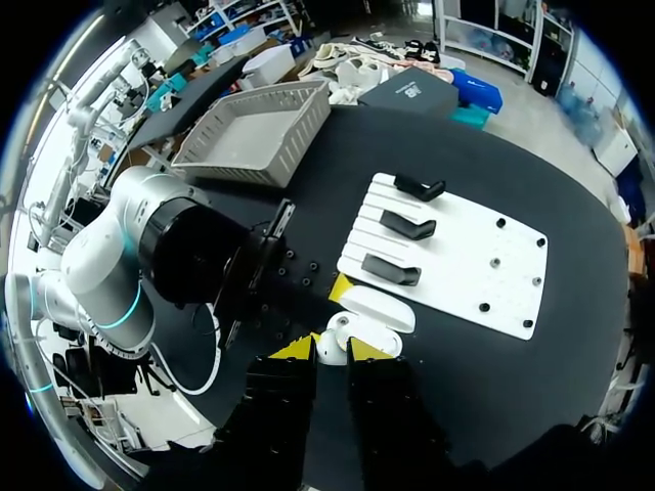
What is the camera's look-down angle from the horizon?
65 deg
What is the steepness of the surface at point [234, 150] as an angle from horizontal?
0 deg
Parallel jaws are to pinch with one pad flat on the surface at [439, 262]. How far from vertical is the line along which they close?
2 deg
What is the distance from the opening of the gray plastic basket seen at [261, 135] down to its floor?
7.9 centimeters
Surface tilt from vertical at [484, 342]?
90 deg
